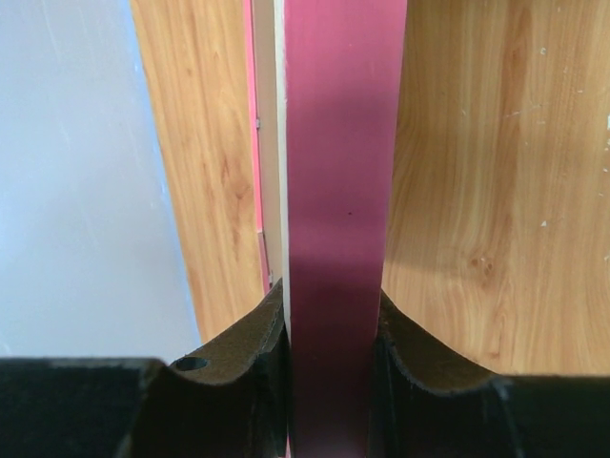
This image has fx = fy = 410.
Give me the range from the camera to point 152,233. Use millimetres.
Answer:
583
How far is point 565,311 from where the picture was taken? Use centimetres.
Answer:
26.3
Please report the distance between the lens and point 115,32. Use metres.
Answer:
0.497
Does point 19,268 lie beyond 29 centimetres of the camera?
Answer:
Yes.
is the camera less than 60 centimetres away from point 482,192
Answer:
Yes.
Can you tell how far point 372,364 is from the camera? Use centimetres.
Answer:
9.1
